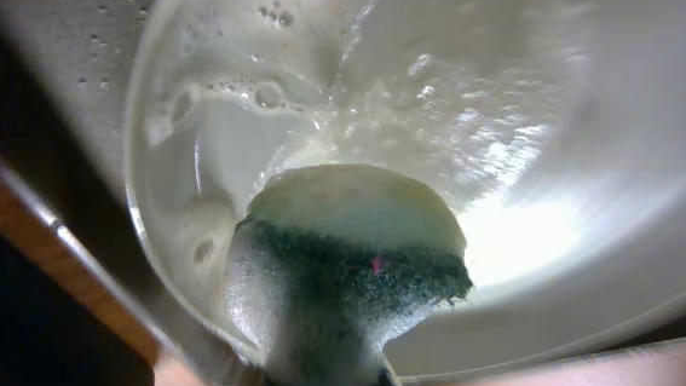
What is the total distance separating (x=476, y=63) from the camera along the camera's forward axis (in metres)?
0.090

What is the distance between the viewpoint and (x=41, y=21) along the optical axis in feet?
0.256

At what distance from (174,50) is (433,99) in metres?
0.059

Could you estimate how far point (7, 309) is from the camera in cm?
11.3

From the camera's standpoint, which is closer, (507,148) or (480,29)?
(480,29)

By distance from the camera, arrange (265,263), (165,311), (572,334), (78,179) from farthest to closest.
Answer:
(572,334) → (165,311) → (78,179) → (265,263)

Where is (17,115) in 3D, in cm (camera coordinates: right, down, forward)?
(-7.9, -1.9, 9.2)

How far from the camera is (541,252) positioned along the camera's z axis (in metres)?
0.143

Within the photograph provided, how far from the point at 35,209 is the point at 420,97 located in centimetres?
11.4

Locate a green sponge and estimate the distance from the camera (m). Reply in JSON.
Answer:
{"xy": [353, 272], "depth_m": 0.074}

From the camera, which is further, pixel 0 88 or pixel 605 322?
pixel 605 322

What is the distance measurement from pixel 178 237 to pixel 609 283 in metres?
0.166

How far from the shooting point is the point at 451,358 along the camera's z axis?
180 millimetres

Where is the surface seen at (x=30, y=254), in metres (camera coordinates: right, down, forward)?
(-0.102, 0.020, 0.124)

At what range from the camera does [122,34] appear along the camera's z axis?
0.268 ft

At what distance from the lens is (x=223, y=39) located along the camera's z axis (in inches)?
3.15

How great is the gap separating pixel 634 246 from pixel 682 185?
3.0 cm

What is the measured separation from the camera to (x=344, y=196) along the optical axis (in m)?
0.079
